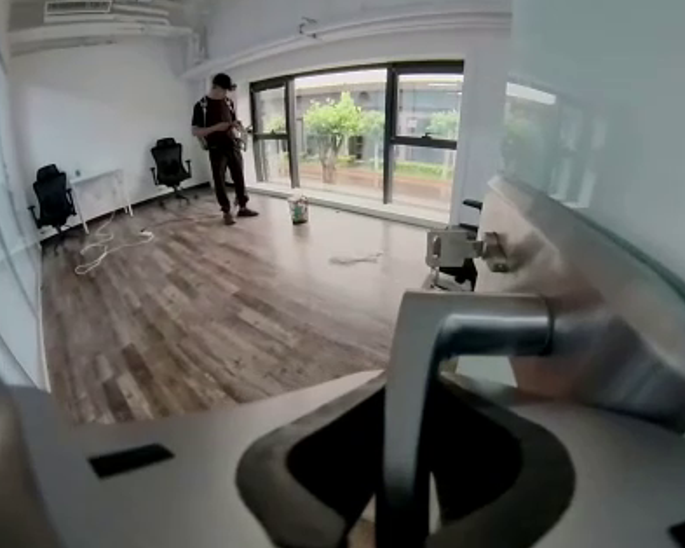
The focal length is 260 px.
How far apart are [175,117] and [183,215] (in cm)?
215.1

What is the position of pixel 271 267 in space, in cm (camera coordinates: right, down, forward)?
(-61.0, -4.7, 228.5)

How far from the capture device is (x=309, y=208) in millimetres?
3603

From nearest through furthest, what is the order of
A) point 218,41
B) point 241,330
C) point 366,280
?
point 241,330
point 366,280
point 218,41

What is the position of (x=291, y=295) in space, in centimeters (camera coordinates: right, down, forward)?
(-36.4, 15.7, 193.4)

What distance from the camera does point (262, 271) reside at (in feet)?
7.396

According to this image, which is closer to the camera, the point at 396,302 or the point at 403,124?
the point at 396,302

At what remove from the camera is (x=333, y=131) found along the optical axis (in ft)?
11.195

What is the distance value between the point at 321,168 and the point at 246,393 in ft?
11.068

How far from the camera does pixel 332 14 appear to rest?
7.192ft

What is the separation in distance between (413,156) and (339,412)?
127.18 inches

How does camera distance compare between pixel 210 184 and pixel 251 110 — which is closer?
pixel 251 110

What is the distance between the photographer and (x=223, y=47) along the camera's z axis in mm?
3381

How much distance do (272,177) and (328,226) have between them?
7.424 ft

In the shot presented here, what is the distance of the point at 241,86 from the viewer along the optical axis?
151.84 inches

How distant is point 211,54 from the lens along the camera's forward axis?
3622mm

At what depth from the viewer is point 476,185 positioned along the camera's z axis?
2296 millimetres
